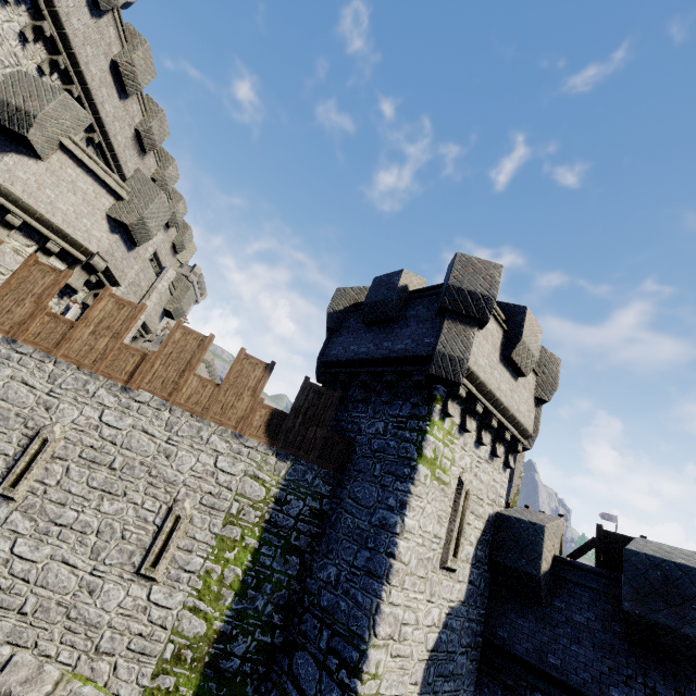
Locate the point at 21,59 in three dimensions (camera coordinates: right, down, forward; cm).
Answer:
(-1035, -915, 1102)

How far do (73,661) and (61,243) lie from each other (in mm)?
10878

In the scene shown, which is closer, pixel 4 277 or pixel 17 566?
pixel 17 566

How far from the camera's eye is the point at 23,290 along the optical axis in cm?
902

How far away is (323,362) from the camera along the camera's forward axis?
12.4m

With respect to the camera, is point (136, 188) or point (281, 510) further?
point (136, 188)

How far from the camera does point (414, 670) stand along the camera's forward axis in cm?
757

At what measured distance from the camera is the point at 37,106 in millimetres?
9586

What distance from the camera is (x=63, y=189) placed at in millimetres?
10695

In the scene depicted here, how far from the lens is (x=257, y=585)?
834 cm

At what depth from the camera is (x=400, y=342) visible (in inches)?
404

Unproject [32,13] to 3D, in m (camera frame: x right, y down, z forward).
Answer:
(-9.76, -10.33, 10.75)

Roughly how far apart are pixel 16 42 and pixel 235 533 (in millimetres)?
15950

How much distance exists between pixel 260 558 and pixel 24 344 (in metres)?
7.89

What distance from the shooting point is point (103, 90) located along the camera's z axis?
13930 mm

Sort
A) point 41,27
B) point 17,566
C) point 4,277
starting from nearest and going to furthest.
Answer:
point 17,566 < point 4,277 < point 41,27

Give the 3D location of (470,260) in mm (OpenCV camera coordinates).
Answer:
(3417, -2445, 9719)

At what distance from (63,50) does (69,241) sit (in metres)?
6.87

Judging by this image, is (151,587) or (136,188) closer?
(151,587)

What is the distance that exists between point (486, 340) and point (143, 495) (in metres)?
9.69

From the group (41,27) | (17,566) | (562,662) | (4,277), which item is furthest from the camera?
(41,27)

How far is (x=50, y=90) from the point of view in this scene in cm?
984

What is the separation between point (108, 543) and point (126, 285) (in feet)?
31.4
